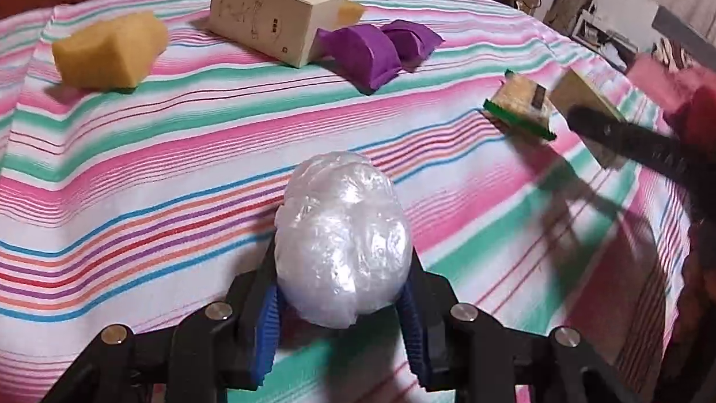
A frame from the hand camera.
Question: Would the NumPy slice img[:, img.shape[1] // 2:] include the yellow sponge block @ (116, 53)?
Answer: no

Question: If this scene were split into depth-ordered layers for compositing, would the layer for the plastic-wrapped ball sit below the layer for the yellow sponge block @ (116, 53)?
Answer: no

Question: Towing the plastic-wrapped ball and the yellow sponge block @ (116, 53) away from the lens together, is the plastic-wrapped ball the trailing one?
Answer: yes

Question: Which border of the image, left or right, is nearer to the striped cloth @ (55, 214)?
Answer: left

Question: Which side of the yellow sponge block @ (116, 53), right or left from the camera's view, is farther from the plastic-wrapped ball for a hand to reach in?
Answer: left

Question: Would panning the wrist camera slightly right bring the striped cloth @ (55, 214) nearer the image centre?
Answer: no

